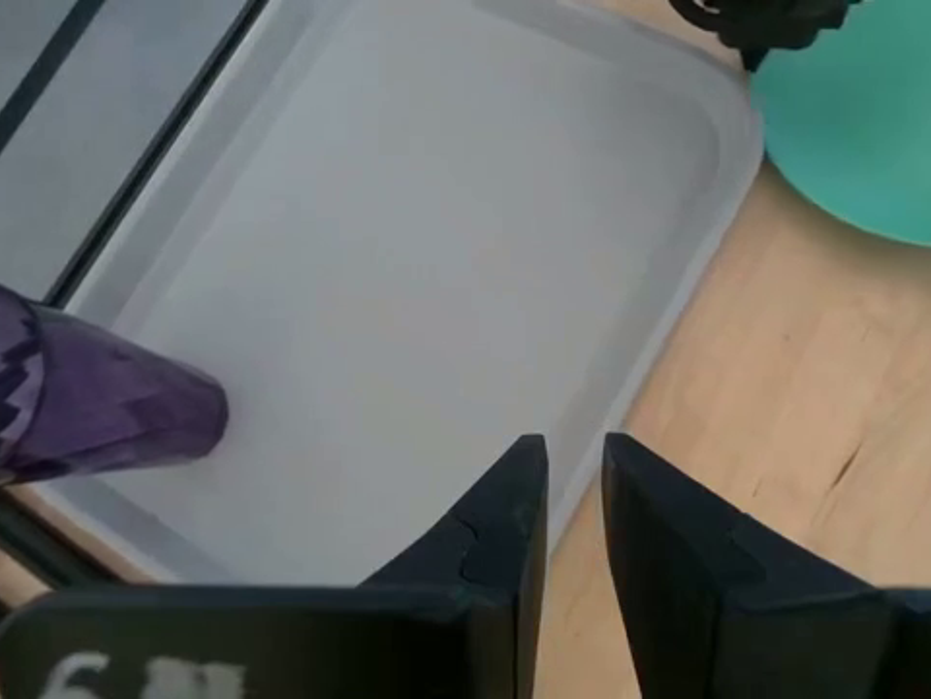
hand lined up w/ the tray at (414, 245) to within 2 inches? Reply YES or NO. NO
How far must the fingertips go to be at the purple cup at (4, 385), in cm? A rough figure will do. ~32 centimetres
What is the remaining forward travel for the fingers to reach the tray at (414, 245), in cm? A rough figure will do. ~33 centimetres
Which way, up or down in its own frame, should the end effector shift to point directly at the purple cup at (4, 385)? down
